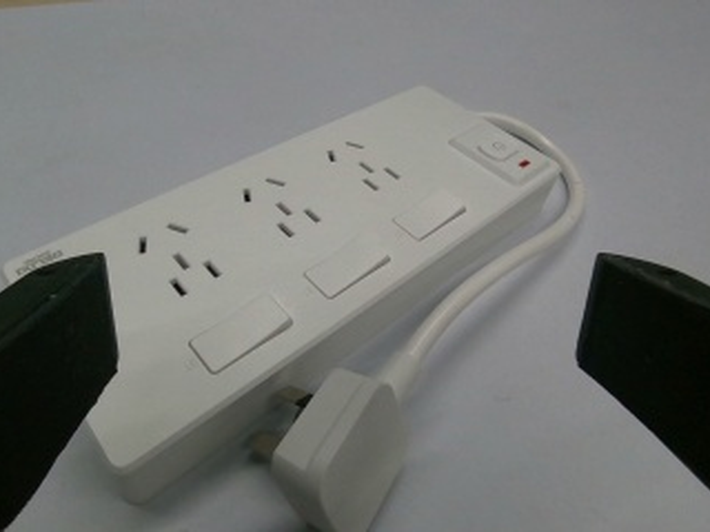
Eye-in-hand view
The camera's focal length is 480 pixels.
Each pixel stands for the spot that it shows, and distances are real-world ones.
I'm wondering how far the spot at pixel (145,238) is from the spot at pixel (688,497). ~19.6 centimeters
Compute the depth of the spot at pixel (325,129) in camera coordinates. ~22.0 centimeters
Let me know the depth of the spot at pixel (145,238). ~16.4 centimeters
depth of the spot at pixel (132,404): ~12.6 centimeters
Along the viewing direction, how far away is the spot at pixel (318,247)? ~17.2 centimeters
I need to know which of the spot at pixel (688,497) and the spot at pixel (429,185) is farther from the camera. the spot at pixel (429,185)
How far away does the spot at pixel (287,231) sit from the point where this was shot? ~17.4 centimeters
